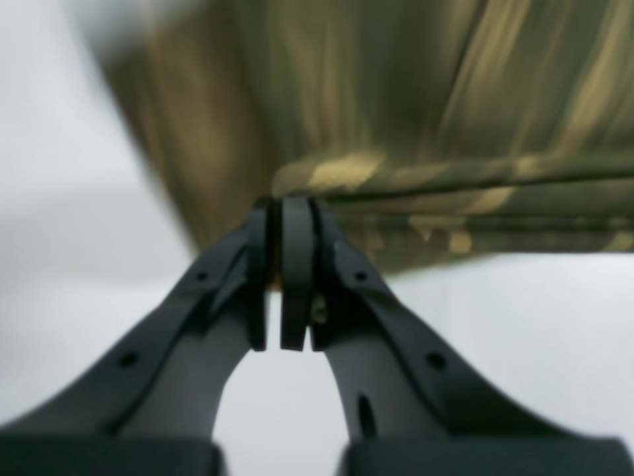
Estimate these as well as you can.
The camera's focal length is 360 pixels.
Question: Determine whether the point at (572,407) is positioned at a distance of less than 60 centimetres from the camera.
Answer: Yes

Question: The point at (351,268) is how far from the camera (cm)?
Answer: Maybe 9.1 centimetres.

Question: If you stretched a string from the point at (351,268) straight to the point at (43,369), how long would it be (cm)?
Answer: Straight line: 23.2 centimetres.

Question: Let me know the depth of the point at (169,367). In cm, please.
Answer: It's about 6.0 centimetres away.

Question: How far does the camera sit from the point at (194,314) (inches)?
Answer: Depth: 2.8 inches.

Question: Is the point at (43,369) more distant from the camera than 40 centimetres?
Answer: No

